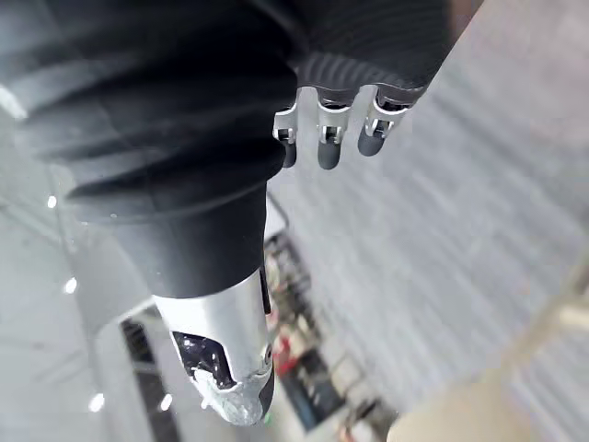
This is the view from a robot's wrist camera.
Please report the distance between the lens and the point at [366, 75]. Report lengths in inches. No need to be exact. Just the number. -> 3
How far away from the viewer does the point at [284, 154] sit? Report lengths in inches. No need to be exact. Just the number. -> 3
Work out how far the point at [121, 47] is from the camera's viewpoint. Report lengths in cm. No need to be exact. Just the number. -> 4
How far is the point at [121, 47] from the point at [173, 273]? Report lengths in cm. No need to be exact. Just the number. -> 4
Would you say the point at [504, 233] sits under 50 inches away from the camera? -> Yes.
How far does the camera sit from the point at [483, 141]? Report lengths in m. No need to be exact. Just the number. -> 0.81
